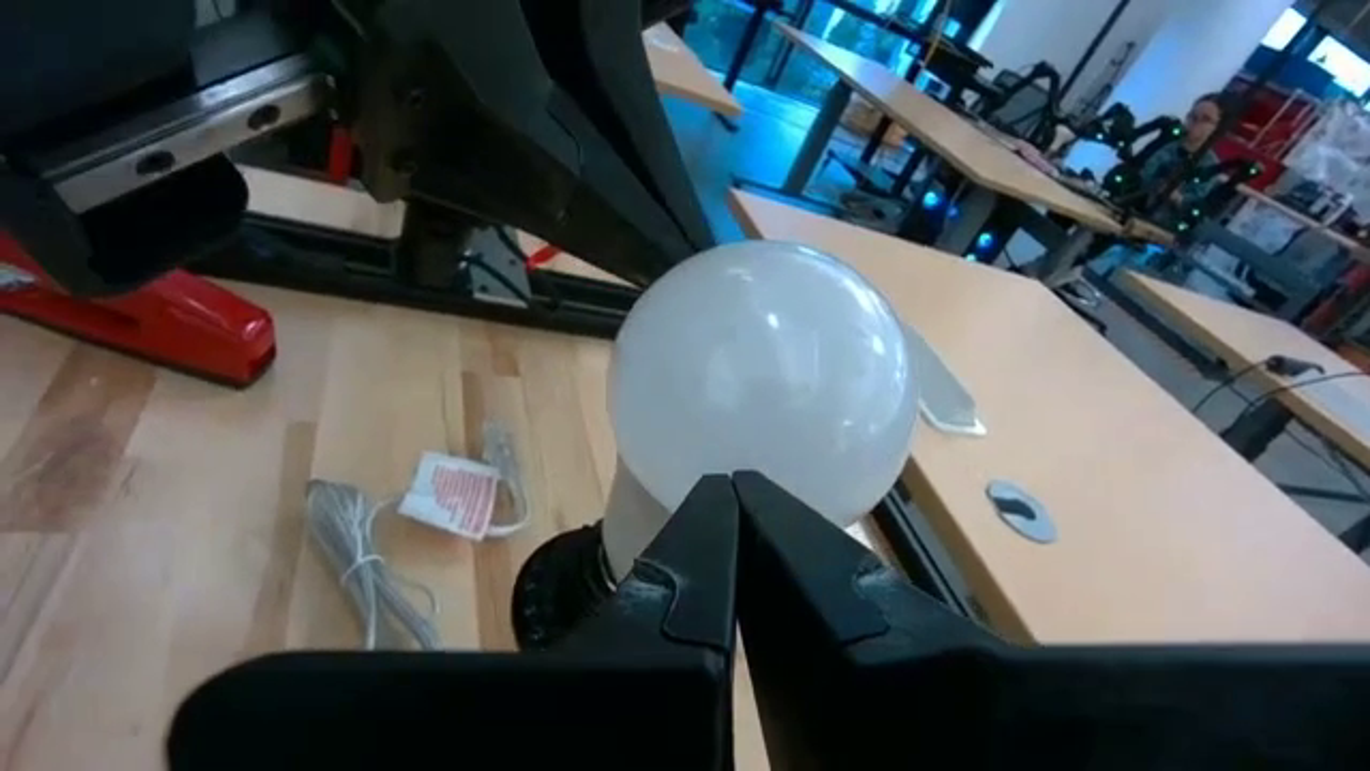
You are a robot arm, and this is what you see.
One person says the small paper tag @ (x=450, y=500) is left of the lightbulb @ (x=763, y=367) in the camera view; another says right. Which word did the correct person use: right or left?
left
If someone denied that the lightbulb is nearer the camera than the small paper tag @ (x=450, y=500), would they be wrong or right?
wrong
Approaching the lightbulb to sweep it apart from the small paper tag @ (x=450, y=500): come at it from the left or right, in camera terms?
left
